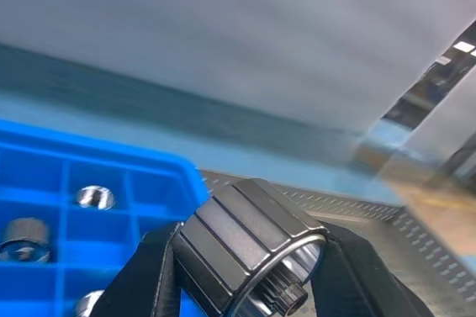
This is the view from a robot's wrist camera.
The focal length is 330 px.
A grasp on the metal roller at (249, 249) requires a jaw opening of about 0.037 m.
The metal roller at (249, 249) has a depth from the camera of 0.080 m.
